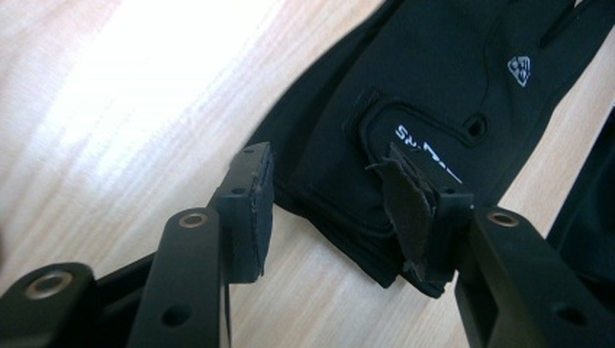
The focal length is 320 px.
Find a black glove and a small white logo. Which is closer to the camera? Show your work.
Black glove: pixel (403, 126), depth ≈ 13.9 cm
Small white logo: pixel (519, 61), depth ≈ 16.6 cm
Compare the depths: 13.9 < 16.6
Answer: black glove
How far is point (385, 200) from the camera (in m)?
0.114
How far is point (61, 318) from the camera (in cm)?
5.0
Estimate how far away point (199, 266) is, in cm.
6.1
